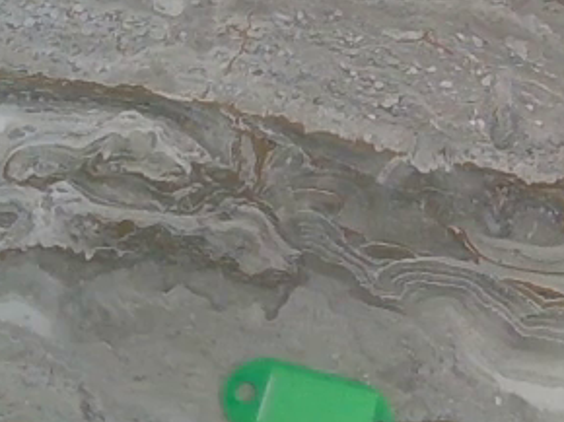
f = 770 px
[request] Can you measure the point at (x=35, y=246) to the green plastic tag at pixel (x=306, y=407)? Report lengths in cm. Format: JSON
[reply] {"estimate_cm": 9.1}
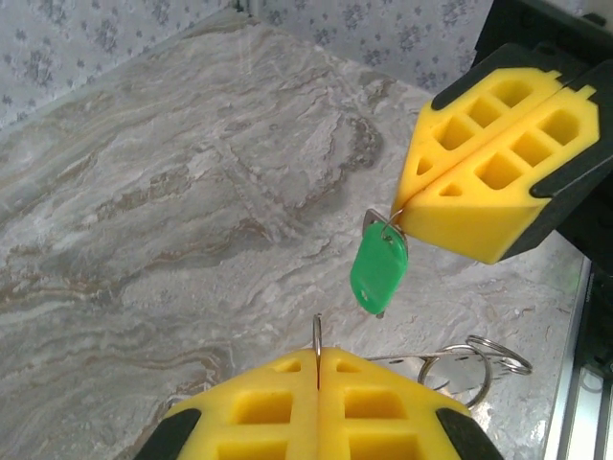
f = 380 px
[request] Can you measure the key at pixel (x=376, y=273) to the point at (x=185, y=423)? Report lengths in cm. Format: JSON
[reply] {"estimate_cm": 9.1}
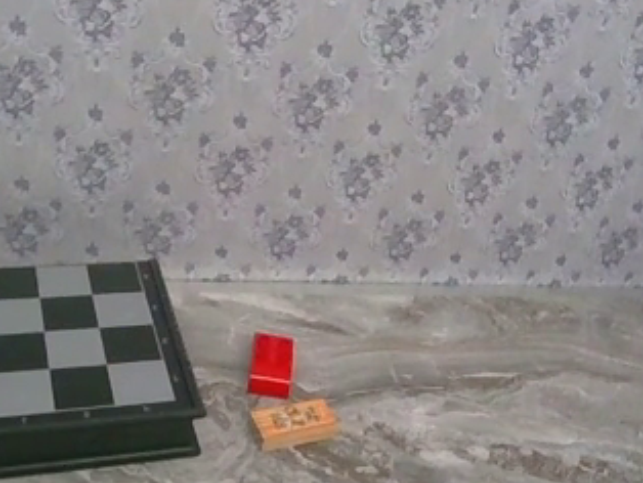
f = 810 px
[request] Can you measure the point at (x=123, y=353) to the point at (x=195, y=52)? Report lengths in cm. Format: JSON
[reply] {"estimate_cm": 23.8}
